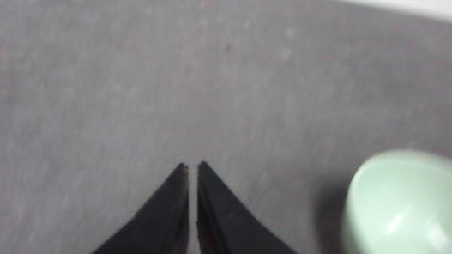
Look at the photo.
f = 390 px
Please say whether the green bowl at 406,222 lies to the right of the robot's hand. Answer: yes
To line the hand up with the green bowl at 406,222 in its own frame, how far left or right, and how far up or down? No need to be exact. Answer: It's 16cm right and 13cm down in the gripper's frame.
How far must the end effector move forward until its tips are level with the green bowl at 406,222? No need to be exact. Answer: It's 13cm.
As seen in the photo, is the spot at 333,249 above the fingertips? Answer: No.
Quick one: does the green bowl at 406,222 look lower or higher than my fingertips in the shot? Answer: The green bowl at 406,222 is lower in the shot.
